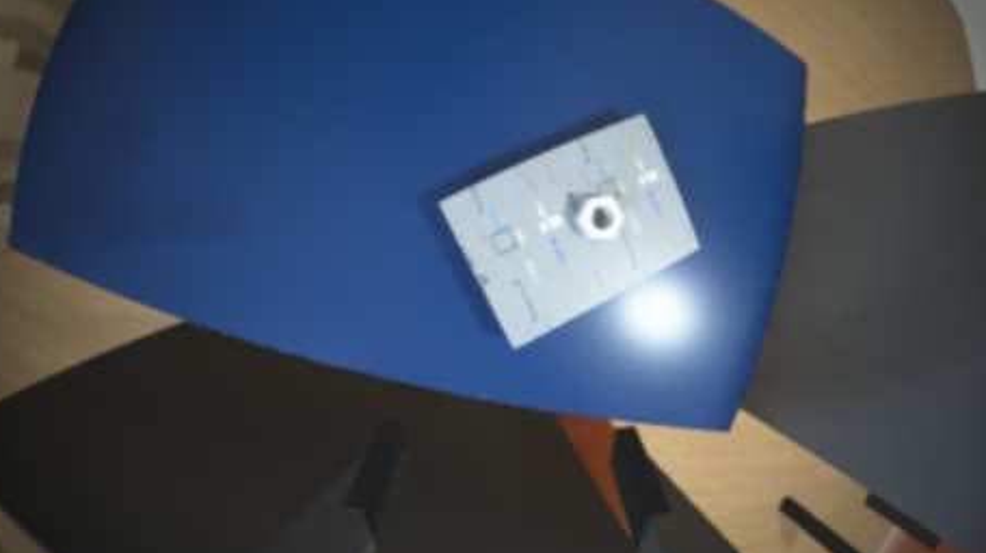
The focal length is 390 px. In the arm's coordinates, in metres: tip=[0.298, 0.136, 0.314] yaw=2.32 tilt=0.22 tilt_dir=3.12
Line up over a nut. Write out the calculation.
Nut: at (608, 212)
Where the gripper would land: (466, 293)
Gap right in the image ≈ 0.136 m
Gap up in the image ≈ 0.089 m
Image right, in the arm's axes = (cos(yaw), sin(yaw)) = (cos(2.32), sin(2.32)) = (-0.681, 0.732)
Image up, in the arm's axes = (-sin(yaw), cos(yaw)) = (-0.732, -0.681)
Move = gap right · image right + gap up · image up = 0.136 · (-0.681, 0.732) + 0.089 · (-0.732, -0.681) = (-0.158, 0.039) m
Target = tip + move = (0.298, 0.136) + (-0.158, 0.039) = (0.140, 0.175) m
Length of the move = √((-0.158)² + 0.039²) = 0.163 m
Already lined up (within 0.02 m)? 0.163 ≥ 0.02, so no
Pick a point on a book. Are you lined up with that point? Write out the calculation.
Book: at (548, 240)
Where the gripper would land: (466, 293)
Gap right in the image ≈ 0.077 m
Gap up in the image ≈ 0.058 m
Image right, in the arm's axes = (cos(yaw), sin(yaw)) = (cos(2.32), sin(2.32)) = (-0.681, 0.732)
Image up, in the arm's axes = (-sin(yaw), cos(yaw)) = (-0.732, -0.681)
Move = gap right · image right + gap up · image up = 0.077 · (-0.681, 0.732) + 0.058 · (-0.732, -0.681) = (-0.095, 0.017) m
Target = tip + move = (0.298, 0.136) + (-0.095, 0.017) = (0.203, 0.153) m
Length of the move = √((-0.095)² + 0.017²) = 0.097 m
Lined up (within 0.02 m)? 0.097 ≥ 0.02, so no
